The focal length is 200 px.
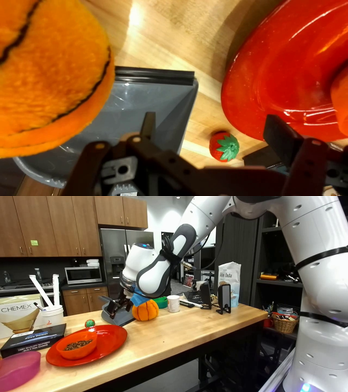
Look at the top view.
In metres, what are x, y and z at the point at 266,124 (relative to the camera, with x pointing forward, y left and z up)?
(0.158, -0.073, -0.021)

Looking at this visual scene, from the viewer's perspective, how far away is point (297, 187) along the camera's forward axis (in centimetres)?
7.3

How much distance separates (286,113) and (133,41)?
0.663ft

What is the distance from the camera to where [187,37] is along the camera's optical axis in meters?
0.18

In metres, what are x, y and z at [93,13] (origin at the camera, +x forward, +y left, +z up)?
(0.167, 0.068, 0.071)

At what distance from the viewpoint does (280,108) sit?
0.802 ft

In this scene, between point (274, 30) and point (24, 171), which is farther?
point (24, 171)

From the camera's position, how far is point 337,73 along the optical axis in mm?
204

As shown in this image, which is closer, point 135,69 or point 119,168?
point 119,168

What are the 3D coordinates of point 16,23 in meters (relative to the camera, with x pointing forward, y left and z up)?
(0.098, 0.078, 0.037)

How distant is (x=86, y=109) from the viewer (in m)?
0.14

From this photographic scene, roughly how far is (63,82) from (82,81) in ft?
0.04

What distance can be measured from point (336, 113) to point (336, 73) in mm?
44

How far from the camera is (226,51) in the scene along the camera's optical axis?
194 mm

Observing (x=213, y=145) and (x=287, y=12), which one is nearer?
(x=287, y=12)

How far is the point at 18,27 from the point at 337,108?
276 mm

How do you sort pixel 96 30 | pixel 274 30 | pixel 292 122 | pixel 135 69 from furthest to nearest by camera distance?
pixel 292 122, pixel 135 69, pixel 274 30, pixel 96 30

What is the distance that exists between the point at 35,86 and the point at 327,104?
0.943 ft

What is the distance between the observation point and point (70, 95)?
4.68 inches

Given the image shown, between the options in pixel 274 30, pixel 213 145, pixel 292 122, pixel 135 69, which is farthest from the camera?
pixel 213 145

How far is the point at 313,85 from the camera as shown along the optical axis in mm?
218

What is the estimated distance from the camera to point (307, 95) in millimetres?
231

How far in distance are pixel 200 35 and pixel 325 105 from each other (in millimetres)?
180
